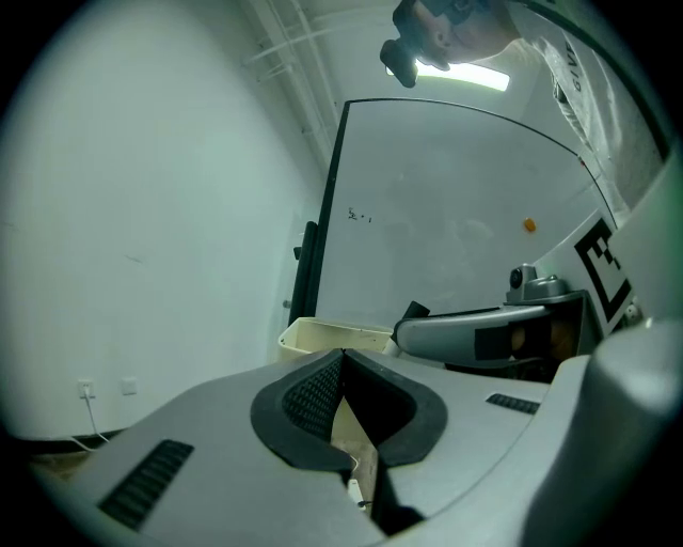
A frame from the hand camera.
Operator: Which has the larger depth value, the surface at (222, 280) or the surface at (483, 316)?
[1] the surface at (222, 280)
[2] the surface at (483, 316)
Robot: [1]
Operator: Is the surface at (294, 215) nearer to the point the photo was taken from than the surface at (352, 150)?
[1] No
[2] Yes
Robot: [1]
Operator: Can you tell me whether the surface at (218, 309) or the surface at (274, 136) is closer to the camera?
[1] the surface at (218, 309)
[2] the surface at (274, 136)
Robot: [1]
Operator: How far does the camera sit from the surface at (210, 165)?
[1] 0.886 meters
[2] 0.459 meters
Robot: [1]
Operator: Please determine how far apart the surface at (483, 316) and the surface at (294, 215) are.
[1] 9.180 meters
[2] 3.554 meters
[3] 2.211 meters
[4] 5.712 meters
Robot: [3]
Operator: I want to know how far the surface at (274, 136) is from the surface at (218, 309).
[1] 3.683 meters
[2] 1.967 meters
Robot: [2]
